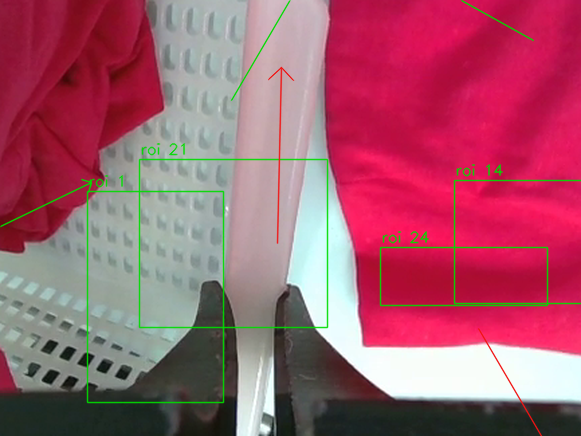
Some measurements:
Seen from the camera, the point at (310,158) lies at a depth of 23.0 cm.
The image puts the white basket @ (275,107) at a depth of 11.1 cm.
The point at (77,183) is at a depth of 21.5 cm.
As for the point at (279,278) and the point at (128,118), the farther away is the point at (128,118).
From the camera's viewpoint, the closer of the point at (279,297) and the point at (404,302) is the point at (279,297).
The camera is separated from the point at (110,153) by 25.1 cm.
